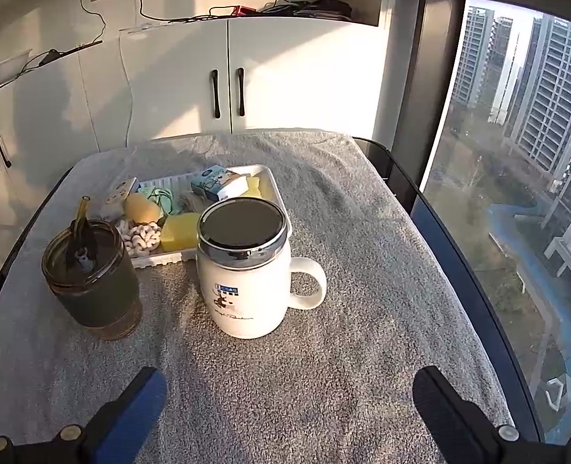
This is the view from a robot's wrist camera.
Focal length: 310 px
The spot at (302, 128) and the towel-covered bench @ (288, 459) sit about 761 mm from each other.
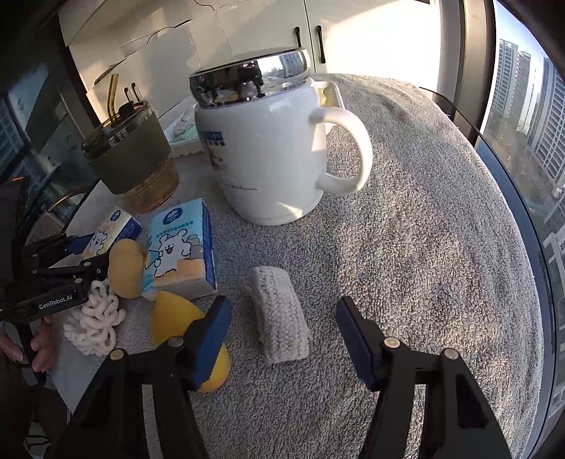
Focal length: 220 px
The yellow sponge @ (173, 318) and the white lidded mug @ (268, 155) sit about 102 mm from each other.
